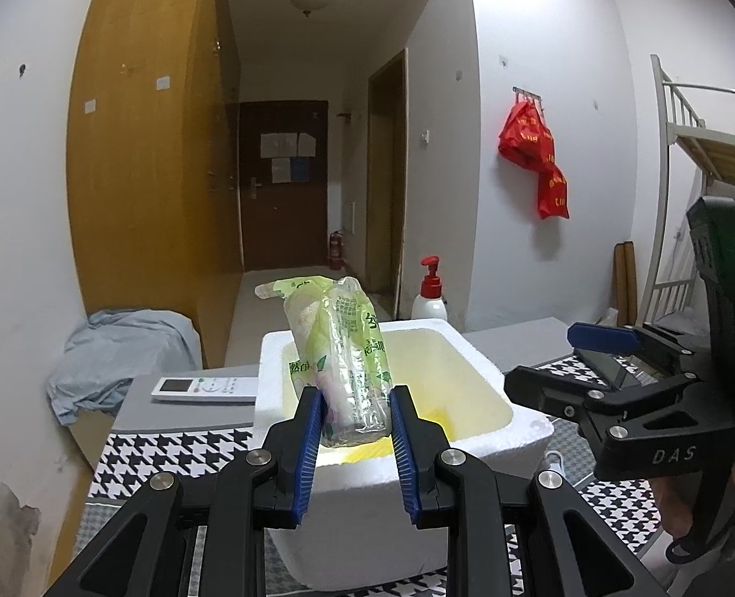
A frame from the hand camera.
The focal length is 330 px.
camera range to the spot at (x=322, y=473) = 14 cm.
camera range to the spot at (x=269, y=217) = 366 cm.
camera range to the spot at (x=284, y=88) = 316 cm.
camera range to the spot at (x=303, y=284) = 15 cm.
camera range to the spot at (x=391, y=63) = 197 cm.
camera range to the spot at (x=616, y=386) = 43 cm.
